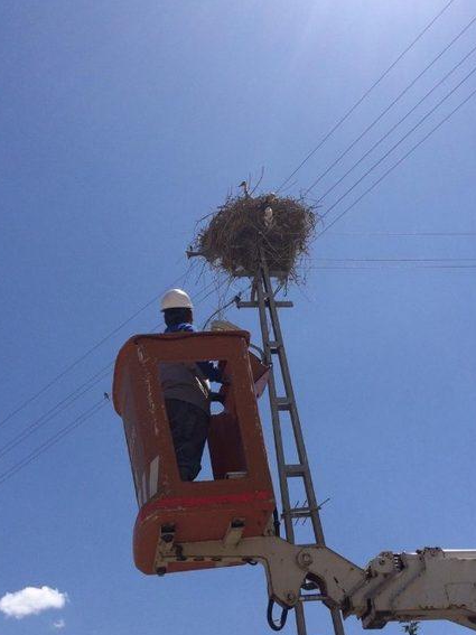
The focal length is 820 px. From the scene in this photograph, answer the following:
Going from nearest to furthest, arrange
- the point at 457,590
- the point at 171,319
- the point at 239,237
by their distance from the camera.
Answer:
1. the point at 457,590
2. the point at 171,319
3. the point at 239,237

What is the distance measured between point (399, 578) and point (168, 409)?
132 cm

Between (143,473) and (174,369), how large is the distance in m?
0.58

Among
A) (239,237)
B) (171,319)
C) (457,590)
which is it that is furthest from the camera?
(239,237)

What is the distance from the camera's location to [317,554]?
3.69 m

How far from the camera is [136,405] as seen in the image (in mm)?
3806

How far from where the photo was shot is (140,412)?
375 centimetres

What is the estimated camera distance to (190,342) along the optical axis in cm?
398

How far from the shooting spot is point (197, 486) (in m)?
3.52

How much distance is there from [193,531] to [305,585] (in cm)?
61

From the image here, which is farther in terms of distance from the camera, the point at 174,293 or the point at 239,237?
the point at 239,237

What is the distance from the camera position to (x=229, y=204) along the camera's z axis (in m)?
9.19

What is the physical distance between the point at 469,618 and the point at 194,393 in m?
1.65

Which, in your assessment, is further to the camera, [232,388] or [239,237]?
[239,237]

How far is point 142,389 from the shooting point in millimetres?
3790

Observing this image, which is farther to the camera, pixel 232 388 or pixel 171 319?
pixel 171 319

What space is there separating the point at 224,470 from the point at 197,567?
784 mm

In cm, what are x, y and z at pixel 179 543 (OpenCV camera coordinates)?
(-26, 101, 362)

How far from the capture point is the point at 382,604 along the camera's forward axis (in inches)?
141

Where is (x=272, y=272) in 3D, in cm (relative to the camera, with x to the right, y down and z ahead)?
(38, -49, 898)

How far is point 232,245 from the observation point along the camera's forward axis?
8.94m

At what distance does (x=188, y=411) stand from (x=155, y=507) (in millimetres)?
631

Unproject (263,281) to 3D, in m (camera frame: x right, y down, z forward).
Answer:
(0.27, -0.37, 8.65)
